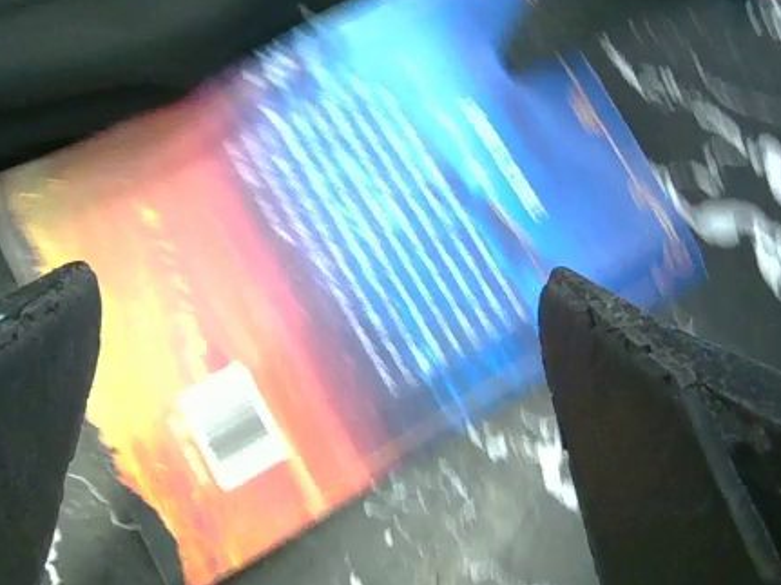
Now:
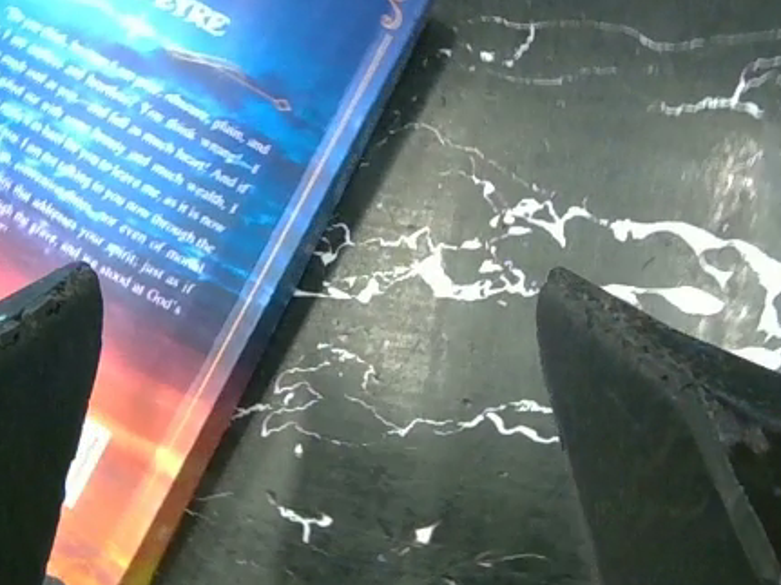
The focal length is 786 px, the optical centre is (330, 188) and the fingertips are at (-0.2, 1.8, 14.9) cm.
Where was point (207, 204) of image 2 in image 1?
[459, 328]
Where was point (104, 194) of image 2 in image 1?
[387, 271]
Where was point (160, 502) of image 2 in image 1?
[290, 528]
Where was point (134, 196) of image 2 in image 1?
[410, 288]
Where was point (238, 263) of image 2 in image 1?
[456, 384]
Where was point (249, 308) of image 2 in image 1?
[442, 422]
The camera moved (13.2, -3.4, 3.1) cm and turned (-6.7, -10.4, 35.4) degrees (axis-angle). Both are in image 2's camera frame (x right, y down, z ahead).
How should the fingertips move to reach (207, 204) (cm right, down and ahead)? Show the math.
Match in image 1: (459, 328)
Lens distortion: small
Corrected for the turn = (459, 328) rotated by (6.7, 10.4, -35.4) degrees = (634, 96)
Shift in x = 634 - 207 = 427 px
Pixels from centre = 634 - 330 = 304 px
Depth = (focal length × move right - pixels from centre × move ahead) / shift = (786 × 13.2 - 304 × 3.1) / 427 = (10375.2 - 942.4) / 427 = 9432.8 / 427 = 22.1 cm
Right of the camera = (x - centre x) × depth / focal length = (207 - 330) × 22.1 / 786 = -3.5 cm
Down from the camera = (y - centre y) × depth / focal length = (204 - 188) × 22.1 / 786 = 0.4 cm
From the fingertips = (right, down, depth) - fingertips = (-3.5, 0.4, 22.1) - (-0.2, 1.8, 14.9) = (-3.3, -1.4, 7.2) cm
Between the fingers? no
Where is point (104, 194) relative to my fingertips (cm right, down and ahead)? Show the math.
Match in image 1: (387, 271)
Lens distortion: small
Corrected for the turn = (387, 271) rotated by (6.7, 10.4, -35.4) degrees = (536, 92)
Shift in x = 536 - 104 = 432 px
Pixels from centre = 536 - 330 = 206 px
Depth = (focal length × move right - pixels from centre × move ahead) / shift = (786 × 13.2 - 206 × 3.1) / 432 = (10375.2 - 638.6) / 432 = 9736.6 / 432 = 22.5 cm
Right of the camera = (x - centre x) × depth / focal length = (104 - 330) × 22.5 / 786 = -6.5 cm
Down from the camera = (y - centre y) × depth / focal length = (194 - 188) × 22.5 / 786 = 0.2 cm
From the fingertips = (right, down, depth) - fingertips = (-6.5, 0.2, 22.5) - (-0.2, 1.8, 14.9) = (-6.3, -1.6, 7.6) cm
Between the fingers? no
